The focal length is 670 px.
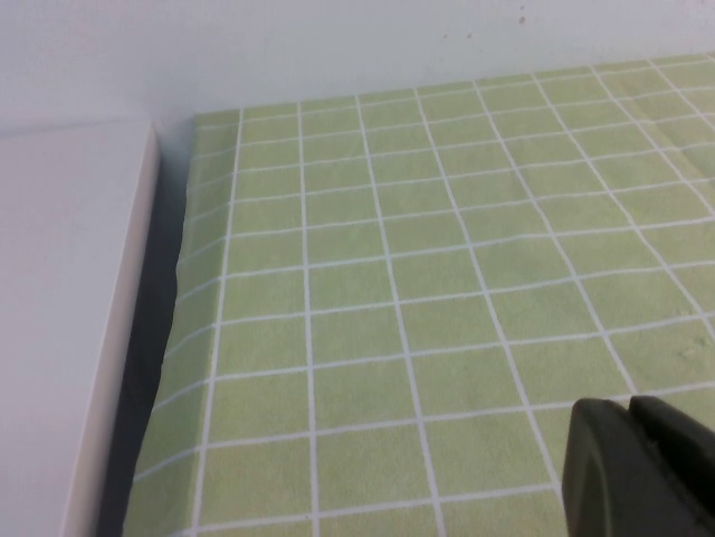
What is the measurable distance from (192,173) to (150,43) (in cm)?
12.2

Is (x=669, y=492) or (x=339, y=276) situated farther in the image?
(x=339, y=276)

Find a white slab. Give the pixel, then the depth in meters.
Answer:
(67, 313), 0.412 meters

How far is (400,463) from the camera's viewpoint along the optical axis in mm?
304

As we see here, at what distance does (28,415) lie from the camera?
13.84 inches

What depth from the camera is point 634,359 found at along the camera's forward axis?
13.22 inches

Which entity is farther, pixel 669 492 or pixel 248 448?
pixel 248 448

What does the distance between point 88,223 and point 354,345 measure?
0.237 metres

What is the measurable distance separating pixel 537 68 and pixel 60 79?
16.20 inches

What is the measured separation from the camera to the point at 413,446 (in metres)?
0.310

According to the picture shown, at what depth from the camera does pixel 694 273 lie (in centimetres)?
37.8

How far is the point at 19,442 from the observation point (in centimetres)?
33.8

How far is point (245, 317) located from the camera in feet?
1.289

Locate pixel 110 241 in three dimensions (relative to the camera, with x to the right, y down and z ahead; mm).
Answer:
(-167, -25, 466)

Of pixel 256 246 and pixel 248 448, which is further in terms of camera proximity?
pixel 256 246

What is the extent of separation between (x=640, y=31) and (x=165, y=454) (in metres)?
0.518

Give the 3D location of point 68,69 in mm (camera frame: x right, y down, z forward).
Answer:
(-239, -174, 571)

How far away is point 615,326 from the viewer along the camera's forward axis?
355mm
